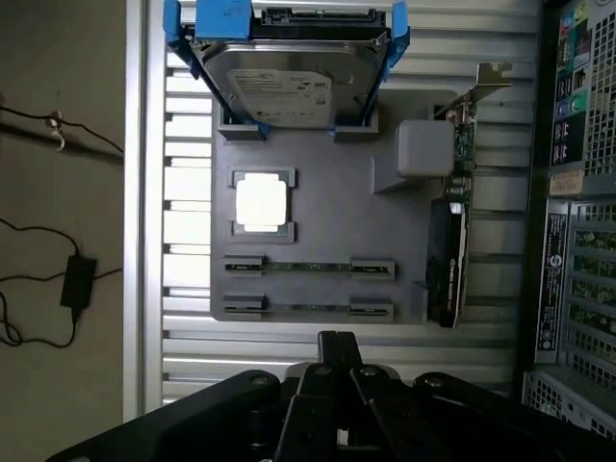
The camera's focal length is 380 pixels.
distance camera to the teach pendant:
Not visible
direct distance point (x=136, y=113)–the CPU at (x=308, y=269):
21.1 centimeters
